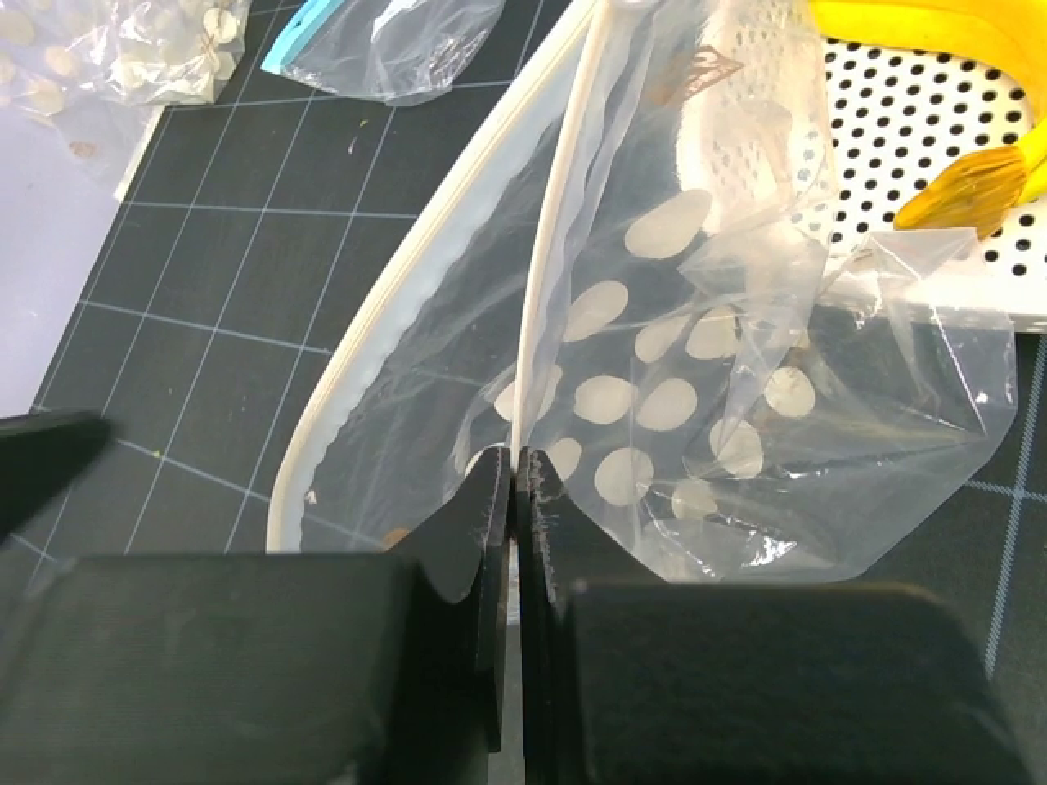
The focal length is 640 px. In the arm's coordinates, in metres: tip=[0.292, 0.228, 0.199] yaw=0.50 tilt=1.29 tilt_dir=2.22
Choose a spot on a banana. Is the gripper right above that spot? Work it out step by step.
Banana: pixel (1002, 33)
Spot straight below the gripper: (690, 556)
Offset right in the image ~ 0.159 m
Offset up in the image ~ 0.203 m
Image right, in the arm's axes = (cos(yaw), sin(yaw)) = (cos(0.50), sin(0.50)) = (0.878, 0.479)
Image up, in the arm's axes = (-sin(yaw), cos(yaw)) = (-0.479, 0.878)
Move = offset right * image right + offset up * image up = 0.159 * (0.878, 0.479) + 0.203 * (-0.479, 0.878) = (0.042, 0.254) m
Target = tip + move = (0.292, 0.228) + (0.042, 0.254) = (0.334, 0.482) m
Distance to move = sqrt(0.042**2 + 0.254**2) = 0.257 m
Lined up (within 0.02 m)? 0.257 >= 0.02, so no
